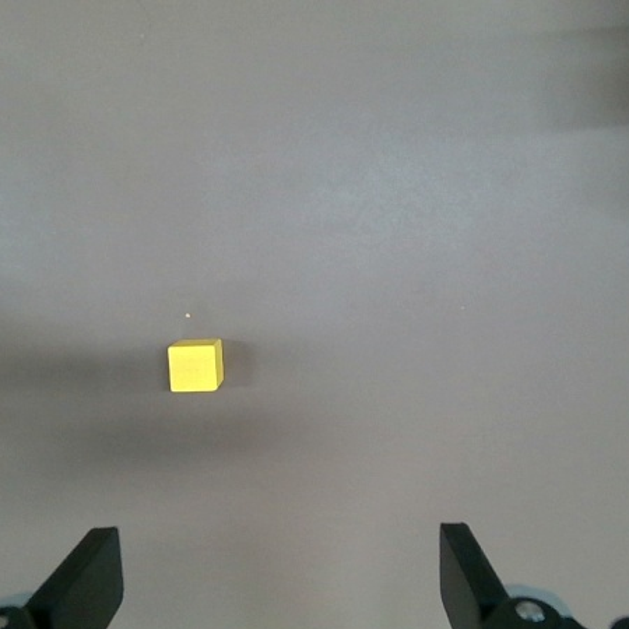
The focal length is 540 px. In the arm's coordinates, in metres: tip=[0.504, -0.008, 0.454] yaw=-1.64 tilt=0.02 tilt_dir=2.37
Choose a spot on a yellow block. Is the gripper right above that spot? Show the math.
Yellow block: at (193, 359)
Where the gripper would land: (307, 338)
Gap right in the picture: about -0.118 m
Gap up in the picture: about -0.013 m
Picture right, in the arm's axes = (cos(yaw), sin(yaw)) = (cos(-1.64), sin(-1.64)) = (-0.069, -0.998)
Picture up, in the arm's axes = (-sin(yaw), cos(yaw)) = (0.998, -0.069)
Move = gap right * picture right + gap up * picture up = -0.118 * (-0.069, -0.998) + (-0.013) * (0.998, -0.069) = (-0.005, 0.119) m
Goal = tip + move = (0.504, -0.008) + (-0.005, 0.119) = (0.499, 0.111) m
Length of the move = sqrt((-0.005)^2 + 0.119^2) = 0.119 m
Lined up (within 0.02 m)? 0.119 >= 0.02, so no
